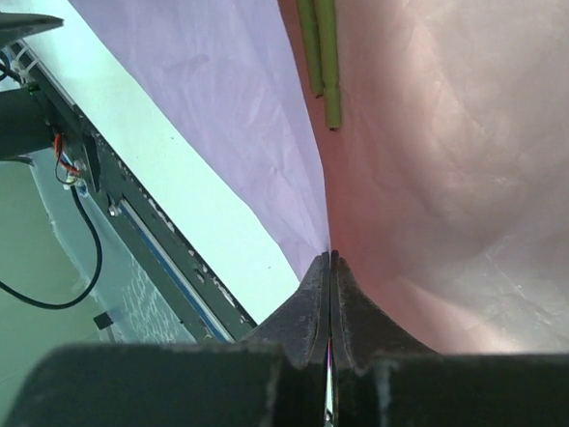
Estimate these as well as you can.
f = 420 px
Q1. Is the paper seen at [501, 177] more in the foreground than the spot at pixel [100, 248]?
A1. yes

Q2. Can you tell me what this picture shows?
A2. A dark gripper points down at thin, crinkled purple and reddish sheets on a pale surface, with two green stick-like pieces near the top and dark equipment with cables on the left.

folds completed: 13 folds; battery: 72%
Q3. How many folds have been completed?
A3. 13 folds have been completed.

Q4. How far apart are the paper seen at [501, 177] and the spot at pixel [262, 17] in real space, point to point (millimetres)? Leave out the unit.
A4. 98

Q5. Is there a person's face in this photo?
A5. No, there is no face in view.

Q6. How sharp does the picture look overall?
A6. It is somewhat soft, and the dark gripper closest to the camera is blurry.

